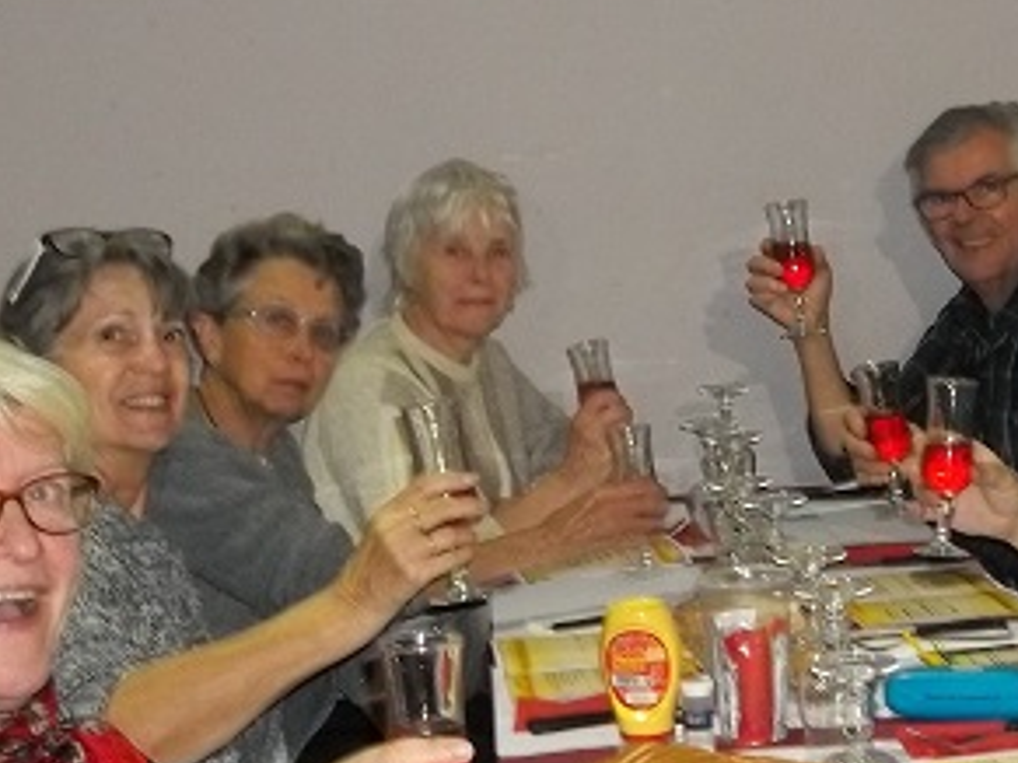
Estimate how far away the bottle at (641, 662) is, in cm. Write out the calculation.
Edges: (640, 596), (640, 743)
True size ≈ 14.5 cm
Size in the image = 743 - 596 = 147 px
Focal length ≈ 3040 px
Distance = focal length × true size / size in the image = 3040 × 14.5 / 147 = 299.9 cm
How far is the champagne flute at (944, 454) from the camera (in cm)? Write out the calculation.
Edges: (946, 376), (946, 552)
True size ≈ 15.9 cm
Size in the image = 552 - 376 = 176 px
Distance = focal length × true size / size in the image = 3040 × 15.9 / 176 = 274.6 cm
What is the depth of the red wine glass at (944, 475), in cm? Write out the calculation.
Edges: (948, 376), (945, 553)
True size ≈ 16.0 cm
Size in the image = √((948 - 945)² + (553 - 376)²) = 177 px
Distance = focal length × true size / size in the image = 3040 × 16.0 / 177 = 274.8 cm
